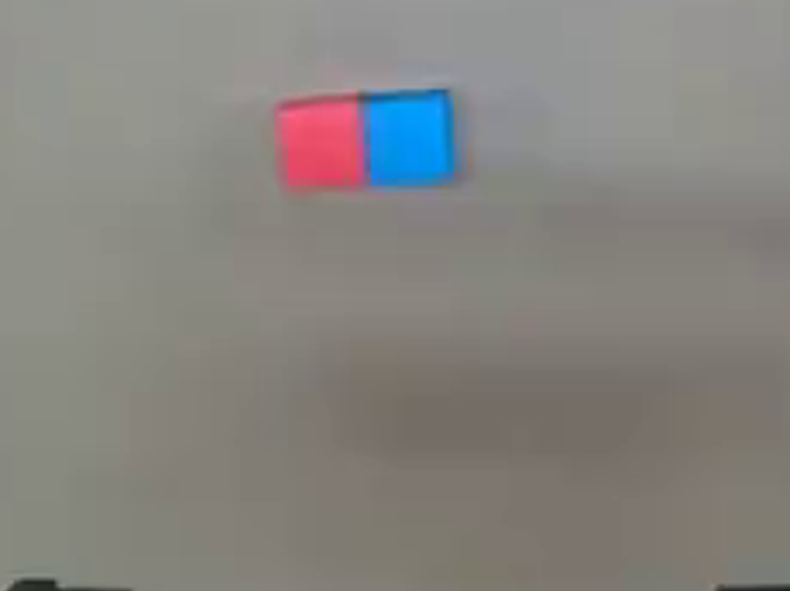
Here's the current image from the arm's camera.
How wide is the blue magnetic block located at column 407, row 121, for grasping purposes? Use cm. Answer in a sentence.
The blue magnetic block located at column 407, row 121 measures 3.7 cm across.
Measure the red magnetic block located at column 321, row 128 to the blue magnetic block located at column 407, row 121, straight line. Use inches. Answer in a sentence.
The 3D distance between the red magnetic block located at column 321, row 128 and the blue magnetic block located at column 407, row 121 comes to 1.6 in.
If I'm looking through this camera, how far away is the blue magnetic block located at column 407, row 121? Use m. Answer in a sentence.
The camera is separated from the blue magnetic block located at column 407, row 121 by 0.555 m.
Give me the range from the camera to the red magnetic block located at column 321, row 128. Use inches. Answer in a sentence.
The camera sees the red magnetic block located at column 321, row 128 at a depth of 22.4 in.
